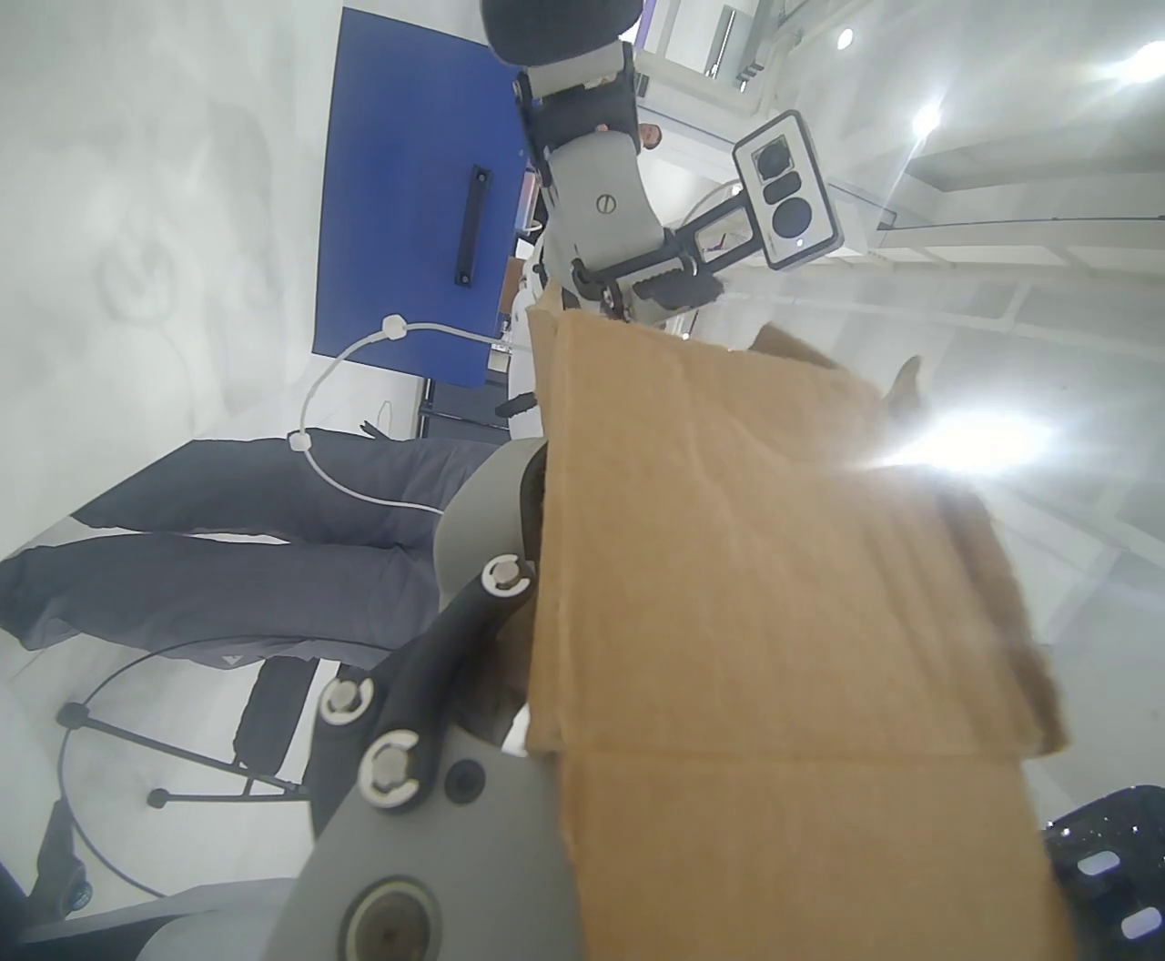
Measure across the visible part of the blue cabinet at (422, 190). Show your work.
True size: about 32.9 cm
Opposite edges: (410, 320), (438, 32)
Size in pixels = sqrt((438 - 410)^2 + (320 - 32)^2) = 289 px
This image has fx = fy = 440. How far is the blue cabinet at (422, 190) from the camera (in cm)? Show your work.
Distance from the camera = focal length * true size / size in pixels = 440 * 32.9 / 289 = 50.1 cm
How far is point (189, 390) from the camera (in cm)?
29.0
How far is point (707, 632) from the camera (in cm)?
6.5
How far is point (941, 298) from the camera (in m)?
4.787
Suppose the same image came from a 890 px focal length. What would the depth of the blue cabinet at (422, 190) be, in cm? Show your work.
Distance from the camera = focal length * true size / size in pixels = 890 * 32.9 / 289 = 101.3 cm
